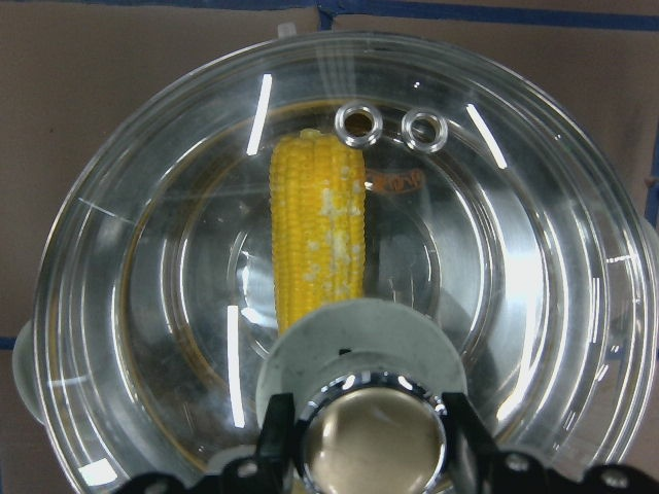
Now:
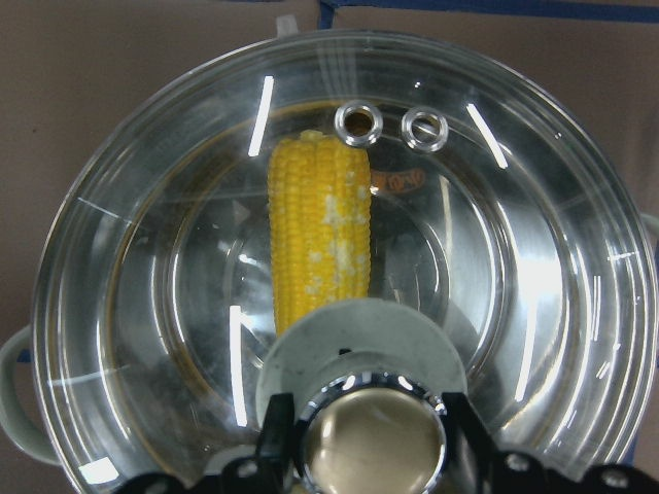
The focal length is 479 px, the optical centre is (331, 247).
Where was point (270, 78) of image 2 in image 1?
[268, 78]
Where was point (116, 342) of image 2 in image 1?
[128, 321]
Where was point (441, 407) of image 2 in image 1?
moved
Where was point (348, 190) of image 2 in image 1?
[344, 184]
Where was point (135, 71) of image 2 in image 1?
[146, 74]
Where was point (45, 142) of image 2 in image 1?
[61, 140]
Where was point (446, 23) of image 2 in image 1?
[439, 29]
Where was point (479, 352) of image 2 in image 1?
[468, 339]
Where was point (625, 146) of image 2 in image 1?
[611, 146]
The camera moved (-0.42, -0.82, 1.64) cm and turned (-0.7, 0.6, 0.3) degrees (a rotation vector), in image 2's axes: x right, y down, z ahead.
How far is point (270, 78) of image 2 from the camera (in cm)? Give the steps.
Same point in image 1: (268, 78)
Lens distortion: small
Corrected for the turn = (268, 78) rotated by (0.7, -0.6, -0.3) degrees = (262, 71)
Shift in x = 262 - 270 = -8 px, too small to triangulate
Estimated depth ≈ 18.7 cm
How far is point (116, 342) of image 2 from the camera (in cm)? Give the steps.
Same point in image 1: (128, 321)
Lens distortion: small
Corrected for the turn = (128, 321) rotated by (0.7, -0.6, -0.3) degrees = (123, 316)
Shift in y = 316 - 342 = -26 px
Pixels from centre = 316 - 247 = 69 px
Depth = (focal length · move down - pixels from centre · move ahead) / shift = (479 · (-0.82) - 69 · 1.64) / (-26) = (-392.78 - 113.16) / (-26) = -505.94 / (-26) = 19.5 cm
